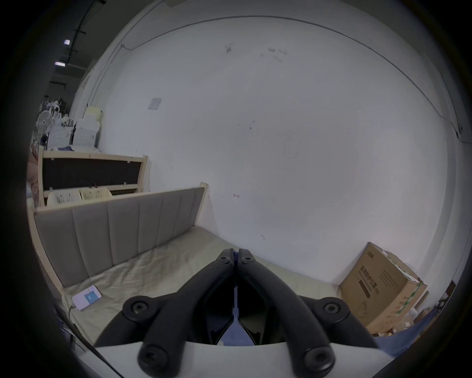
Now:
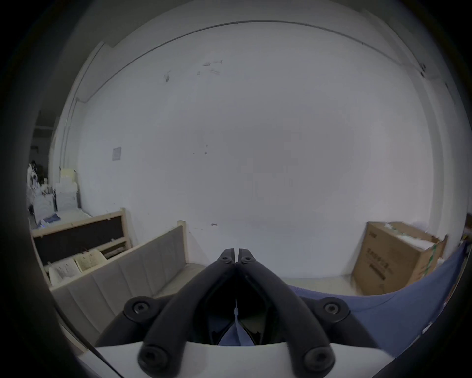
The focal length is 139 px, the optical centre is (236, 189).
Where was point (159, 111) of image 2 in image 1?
[213, 76]
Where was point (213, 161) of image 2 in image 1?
[255, 138]
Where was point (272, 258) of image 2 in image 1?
[278, 244]
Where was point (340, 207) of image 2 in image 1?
[351, 219]
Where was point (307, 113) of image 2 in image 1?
[349, 127]
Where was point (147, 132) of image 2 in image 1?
[195, 92]
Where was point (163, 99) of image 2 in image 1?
[220, 67]
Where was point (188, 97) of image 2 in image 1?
[246, 73]
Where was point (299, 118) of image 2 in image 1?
[341, 128]
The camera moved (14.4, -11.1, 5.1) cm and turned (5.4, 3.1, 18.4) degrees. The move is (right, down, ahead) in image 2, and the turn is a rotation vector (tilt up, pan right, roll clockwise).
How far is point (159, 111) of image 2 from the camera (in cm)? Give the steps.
Match in image 1: (213, 76)
Lens distortion: too large to triangulate
Depth ≈ 109.1 cm
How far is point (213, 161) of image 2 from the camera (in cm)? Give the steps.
Match in image 1: (255, 138)
Lens distortion: small
Corrected for the turn = (255, 138) rotated by (-5.4, -3.1, -18.4) degrees = (233, 150)
Shift in x = 233 − 213 = 20 px
Pixels from centre = 233 − 236 = -3 px
Depth = (focal length × move right − pixels from centre × move ahead) / shift = (139 × 14.4 − (-3) × 5.1) / 20 = (2001.6 − (-15.3)) / 20 = 2016.9 / 20 = 100.8 cm
